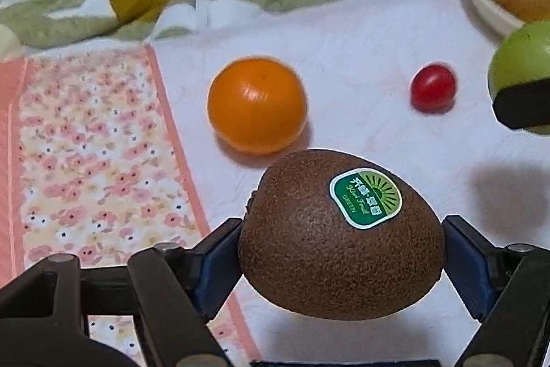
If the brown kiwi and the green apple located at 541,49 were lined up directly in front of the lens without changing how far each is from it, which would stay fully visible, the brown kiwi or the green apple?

The brown kiwi

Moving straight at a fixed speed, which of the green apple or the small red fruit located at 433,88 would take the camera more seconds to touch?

The small red fruit

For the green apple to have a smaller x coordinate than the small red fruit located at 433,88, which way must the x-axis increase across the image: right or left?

Left

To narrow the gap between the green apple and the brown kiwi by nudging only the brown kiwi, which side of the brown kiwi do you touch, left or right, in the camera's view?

Left

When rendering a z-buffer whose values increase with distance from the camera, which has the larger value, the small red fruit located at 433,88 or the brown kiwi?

The small red fruit

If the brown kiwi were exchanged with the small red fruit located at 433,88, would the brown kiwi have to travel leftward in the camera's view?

No

